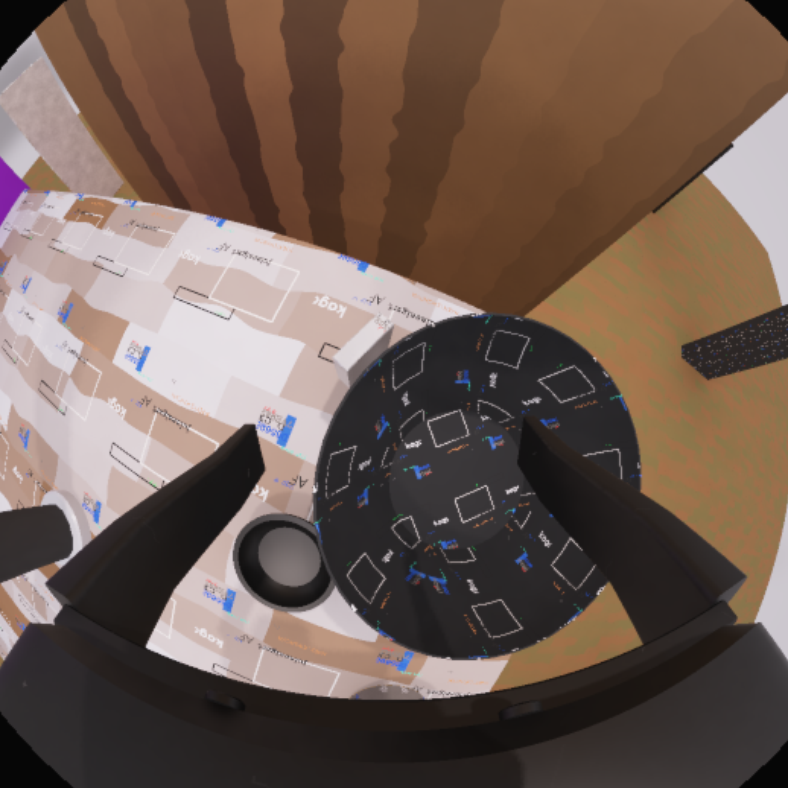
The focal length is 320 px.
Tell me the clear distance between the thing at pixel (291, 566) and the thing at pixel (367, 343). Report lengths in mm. 111
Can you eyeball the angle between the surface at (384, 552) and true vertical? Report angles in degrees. 29
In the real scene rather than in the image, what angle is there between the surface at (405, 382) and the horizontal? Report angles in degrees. 65
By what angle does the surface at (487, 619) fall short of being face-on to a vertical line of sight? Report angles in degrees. 69
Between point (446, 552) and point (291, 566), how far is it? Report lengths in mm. 131
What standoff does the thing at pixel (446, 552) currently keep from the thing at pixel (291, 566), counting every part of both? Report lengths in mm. 37
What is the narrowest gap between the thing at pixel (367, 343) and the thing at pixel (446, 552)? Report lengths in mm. 23
